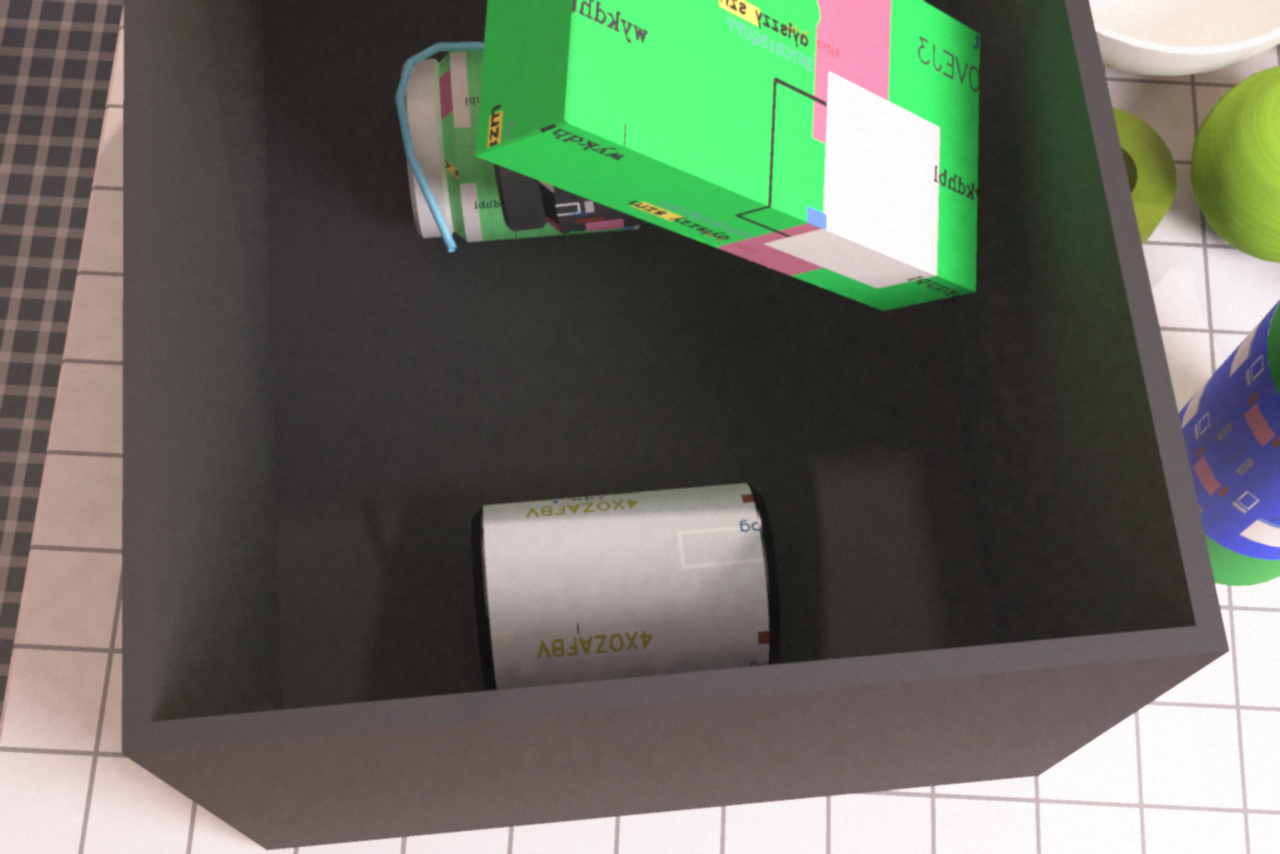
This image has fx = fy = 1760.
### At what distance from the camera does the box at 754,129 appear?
About 50.9 cm.

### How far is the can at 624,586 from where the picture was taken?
About 63.1 cm.

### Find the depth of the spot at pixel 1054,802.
About 68.4 cm.

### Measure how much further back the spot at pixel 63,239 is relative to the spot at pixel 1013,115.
About 94.8 cm.

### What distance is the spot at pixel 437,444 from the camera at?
About 72.5 cm.

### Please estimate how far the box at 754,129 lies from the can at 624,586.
About 19.2 cm.

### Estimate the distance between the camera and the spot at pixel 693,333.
About 74.5 cm.

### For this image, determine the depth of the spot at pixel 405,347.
About 73.9 cm.

